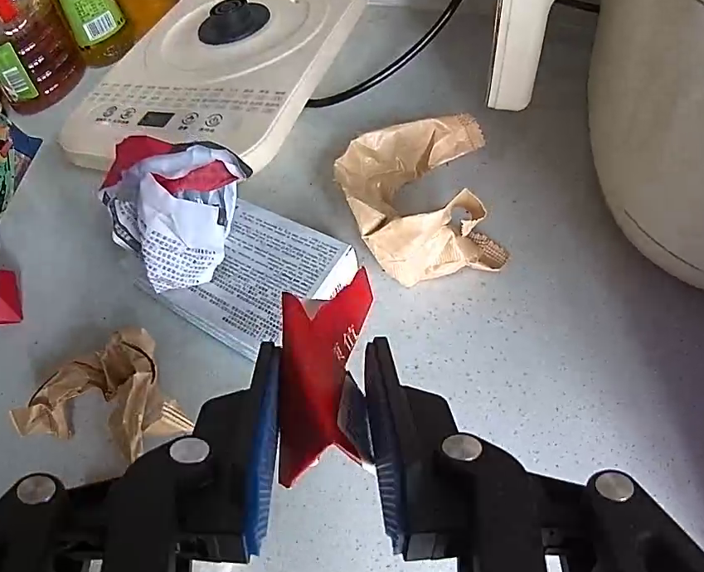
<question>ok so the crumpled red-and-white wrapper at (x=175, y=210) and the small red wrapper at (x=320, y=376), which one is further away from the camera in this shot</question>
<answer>The crumpled red-and-white wrapper.</answer>
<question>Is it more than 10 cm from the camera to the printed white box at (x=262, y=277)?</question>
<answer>Yes.</answer>
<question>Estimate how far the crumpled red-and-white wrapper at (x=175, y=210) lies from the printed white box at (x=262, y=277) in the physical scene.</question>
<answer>About 5.2 cm.</answer>
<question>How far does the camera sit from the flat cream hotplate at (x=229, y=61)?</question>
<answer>About 31.1 cm.</answer>
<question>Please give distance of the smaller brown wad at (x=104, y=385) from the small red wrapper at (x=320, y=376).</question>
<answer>About 13.0 cm.</answer>
